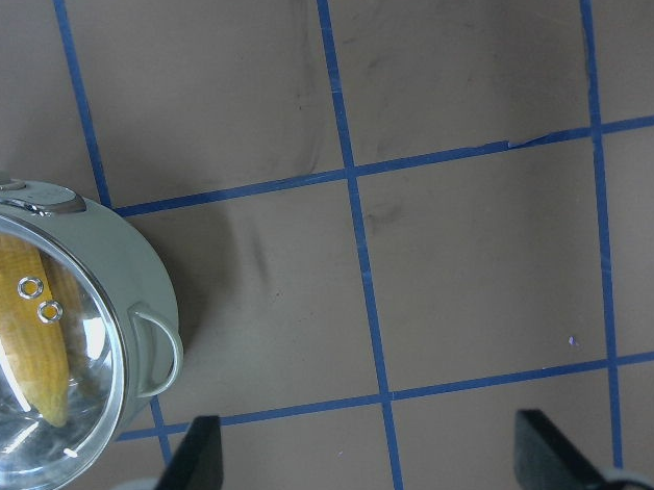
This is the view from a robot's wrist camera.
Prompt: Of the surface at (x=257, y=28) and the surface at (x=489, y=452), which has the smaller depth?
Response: surface at (x=257, y=28)

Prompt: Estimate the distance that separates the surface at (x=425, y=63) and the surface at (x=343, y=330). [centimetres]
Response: 27.1

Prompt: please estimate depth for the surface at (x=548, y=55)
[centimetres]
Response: 44.0

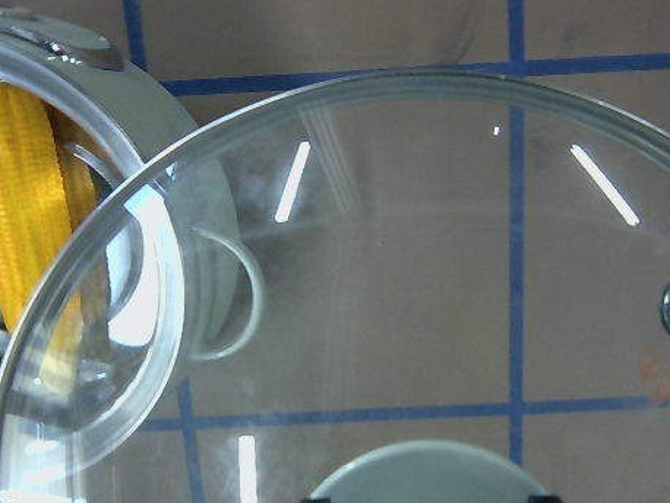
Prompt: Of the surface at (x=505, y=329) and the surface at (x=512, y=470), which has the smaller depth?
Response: surface at (x=512, y=470)

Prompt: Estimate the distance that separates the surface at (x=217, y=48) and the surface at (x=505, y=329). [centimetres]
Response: 26.6

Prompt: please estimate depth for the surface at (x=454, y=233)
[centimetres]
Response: 43.9

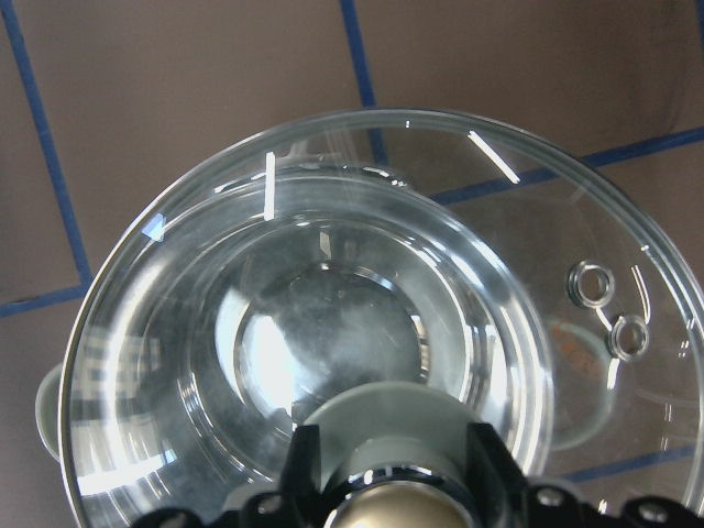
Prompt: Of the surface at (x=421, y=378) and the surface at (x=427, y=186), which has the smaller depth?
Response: surface at (x=421, y=378)

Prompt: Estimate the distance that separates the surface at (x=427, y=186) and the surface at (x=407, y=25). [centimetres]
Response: 11.5

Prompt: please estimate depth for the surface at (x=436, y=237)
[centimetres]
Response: 26.6

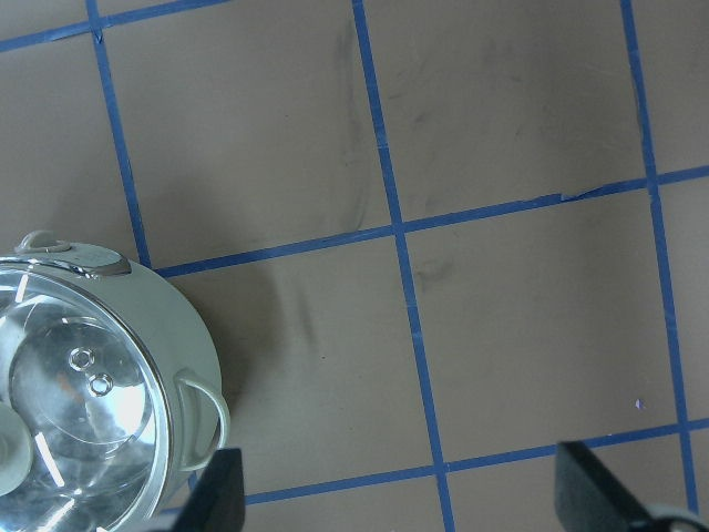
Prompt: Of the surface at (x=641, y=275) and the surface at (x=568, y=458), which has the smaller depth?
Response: surface at (x=568, y=458)

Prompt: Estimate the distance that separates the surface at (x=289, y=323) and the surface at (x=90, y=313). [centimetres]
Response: 18.0

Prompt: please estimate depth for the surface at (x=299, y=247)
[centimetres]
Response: 48.4

